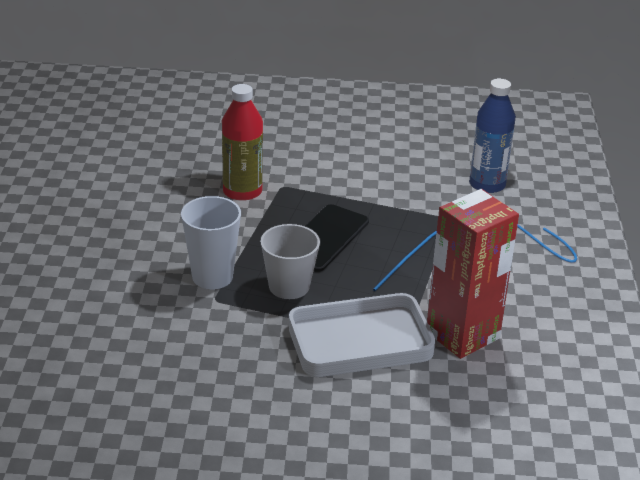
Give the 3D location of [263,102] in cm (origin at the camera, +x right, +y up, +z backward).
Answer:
(-9.8, 23.8, -212.5)

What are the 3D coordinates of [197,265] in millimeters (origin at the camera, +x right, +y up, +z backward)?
(-167, -35, -1678)

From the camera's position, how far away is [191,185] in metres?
1.909

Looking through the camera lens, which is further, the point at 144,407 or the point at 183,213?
the point at 183,213

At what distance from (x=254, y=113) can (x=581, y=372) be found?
60.6 centimetres

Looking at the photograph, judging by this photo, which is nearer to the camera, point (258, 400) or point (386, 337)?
point (258, 400)

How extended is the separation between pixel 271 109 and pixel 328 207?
0.319 meters

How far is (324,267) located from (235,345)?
203 millimetres

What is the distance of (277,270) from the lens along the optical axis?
5.427ft

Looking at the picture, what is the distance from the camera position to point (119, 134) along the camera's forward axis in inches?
79.70

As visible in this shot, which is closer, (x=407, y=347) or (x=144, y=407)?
(x=144, y=407)

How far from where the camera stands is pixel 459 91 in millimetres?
2179

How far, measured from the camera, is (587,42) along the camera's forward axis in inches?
158.14

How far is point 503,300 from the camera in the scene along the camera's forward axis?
1.594 m

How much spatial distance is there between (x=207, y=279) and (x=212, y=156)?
34.7 centimetres

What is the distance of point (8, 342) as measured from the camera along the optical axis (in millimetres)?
1598

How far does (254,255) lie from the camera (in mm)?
1767
